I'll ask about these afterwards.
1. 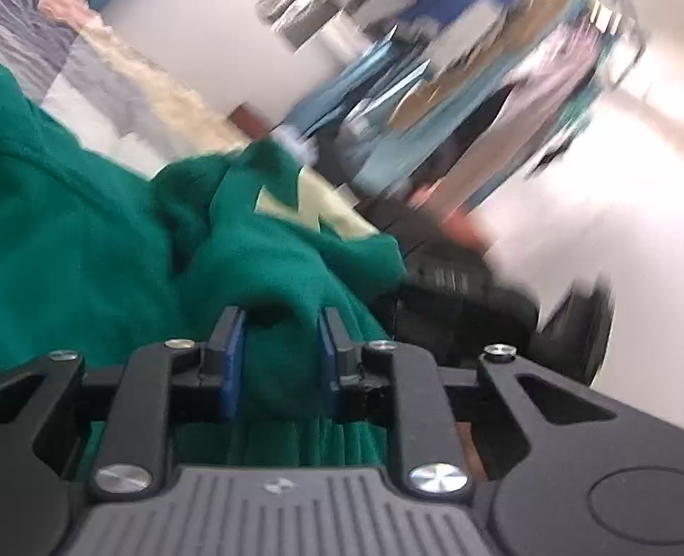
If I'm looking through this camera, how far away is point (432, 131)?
194cm
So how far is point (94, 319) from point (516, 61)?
197cm
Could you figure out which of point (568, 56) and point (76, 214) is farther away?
Point (568, 56)
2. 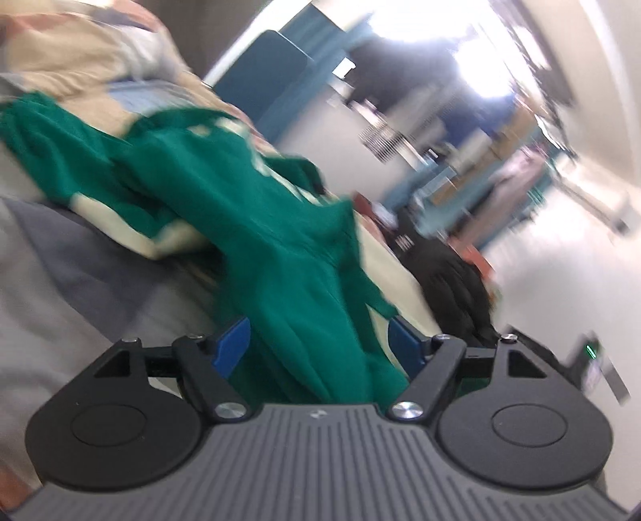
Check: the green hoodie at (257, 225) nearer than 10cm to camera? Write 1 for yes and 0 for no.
0
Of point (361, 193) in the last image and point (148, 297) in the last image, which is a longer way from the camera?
Point (361, 193) in the last image
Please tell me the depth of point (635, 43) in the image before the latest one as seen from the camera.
240cm
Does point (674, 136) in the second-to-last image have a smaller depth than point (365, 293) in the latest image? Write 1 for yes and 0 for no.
0
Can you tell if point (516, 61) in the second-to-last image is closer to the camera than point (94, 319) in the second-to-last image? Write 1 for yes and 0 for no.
0
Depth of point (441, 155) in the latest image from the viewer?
175cm
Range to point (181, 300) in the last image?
32cm
